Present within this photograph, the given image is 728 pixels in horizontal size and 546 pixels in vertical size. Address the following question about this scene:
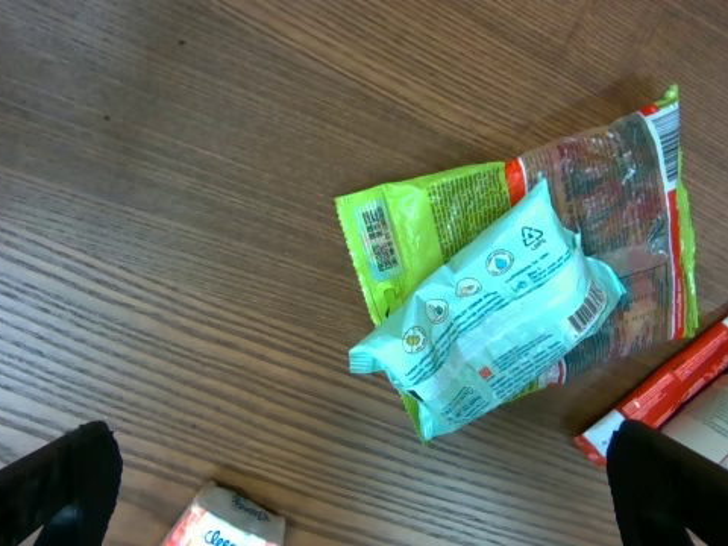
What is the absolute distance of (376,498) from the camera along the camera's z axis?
0.290 meters

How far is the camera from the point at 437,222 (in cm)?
23.8

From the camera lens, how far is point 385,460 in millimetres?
284

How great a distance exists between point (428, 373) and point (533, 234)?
0.079 meters

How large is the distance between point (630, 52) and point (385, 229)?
0.153 m

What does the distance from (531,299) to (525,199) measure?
0.045 meters

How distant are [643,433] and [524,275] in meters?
0.140

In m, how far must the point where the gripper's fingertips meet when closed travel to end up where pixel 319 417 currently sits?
0.181

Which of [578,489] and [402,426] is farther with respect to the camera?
[578,489]

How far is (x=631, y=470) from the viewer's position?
8.7 cm

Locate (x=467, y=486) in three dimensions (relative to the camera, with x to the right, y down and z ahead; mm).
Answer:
(63, 130, 299)

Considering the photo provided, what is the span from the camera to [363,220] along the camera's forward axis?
23.5 centimetres

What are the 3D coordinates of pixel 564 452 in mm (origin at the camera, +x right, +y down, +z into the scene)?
(125, 112, 304)

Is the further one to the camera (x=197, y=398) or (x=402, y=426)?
(x=402, y=426)

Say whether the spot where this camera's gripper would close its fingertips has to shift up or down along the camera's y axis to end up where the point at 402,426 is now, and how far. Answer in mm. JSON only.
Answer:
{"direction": "down", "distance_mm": 53}

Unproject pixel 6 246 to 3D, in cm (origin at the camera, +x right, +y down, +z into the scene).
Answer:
(-16.0, -1.2, 22.0)

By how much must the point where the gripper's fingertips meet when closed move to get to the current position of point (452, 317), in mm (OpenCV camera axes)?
(42, -13, 137)

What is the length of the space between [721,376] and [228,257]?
0.987ft

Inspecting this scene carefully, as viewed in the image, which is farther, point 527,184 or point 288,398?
point 288,398

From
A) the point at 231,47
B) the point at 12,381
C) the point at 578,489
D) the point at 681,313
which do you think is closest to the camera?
the point at 231,47

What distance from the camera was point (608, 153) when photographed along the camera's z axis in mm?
232

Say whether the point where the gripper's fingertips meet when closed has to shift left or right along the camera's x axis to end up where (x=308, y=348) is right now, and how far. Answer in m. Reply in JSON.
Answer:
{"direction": "left", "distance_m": 0.028}

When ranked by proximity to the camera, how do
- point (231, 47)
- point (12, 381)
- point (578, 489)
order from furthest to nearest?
1. point (578, 489)
2. point (12, 381)
3. point (231, 47)

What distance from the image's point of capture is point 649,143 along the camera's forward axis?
0.232m

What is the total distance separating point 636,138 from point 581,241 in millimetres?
54

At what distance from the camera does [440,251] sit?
24.3 cm

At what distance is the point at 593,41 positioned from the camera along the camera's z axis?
0.788 ft
